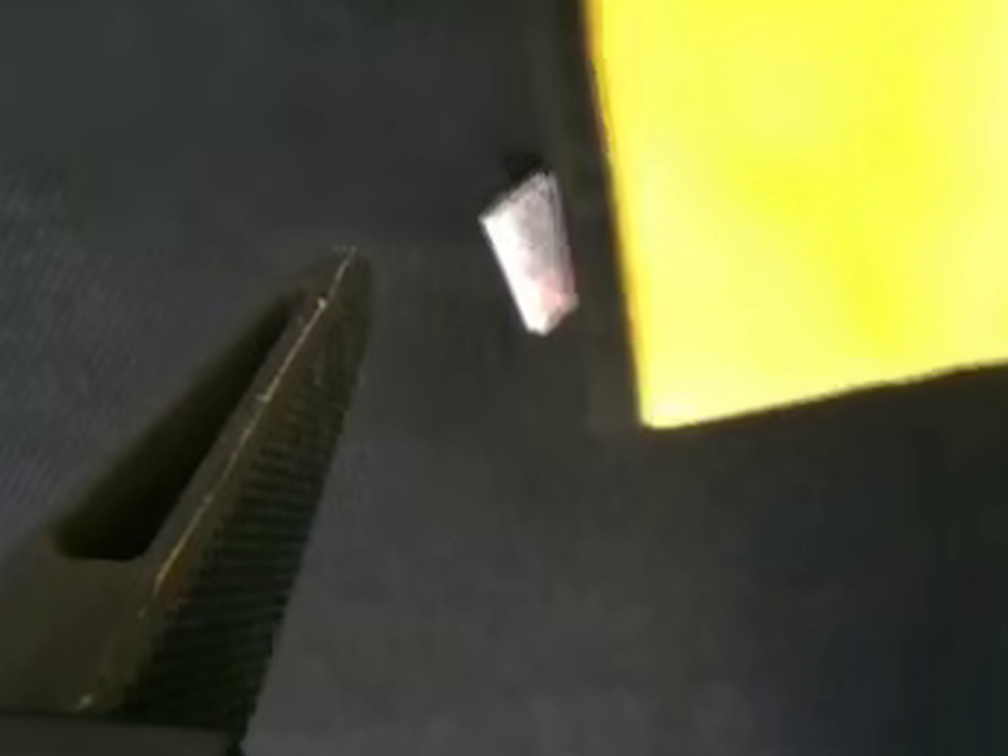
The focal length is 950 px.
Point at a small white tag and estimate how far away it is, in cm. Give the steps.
Position in the image: (531, 250)
Edge pixels: (512, 188), (565, 315)
Size in the image = √((565 - 512)² + (315 - 188)²) = 138 px
Physical size ≈ 2.5 cm
Distance = focal length · physical size / size in the image = 950 · 2.5 / 138 = 17.2 cm
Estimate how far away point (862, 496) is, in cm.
20.1
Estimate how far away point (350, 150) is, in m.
0.156
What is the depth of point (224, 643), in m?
0.086
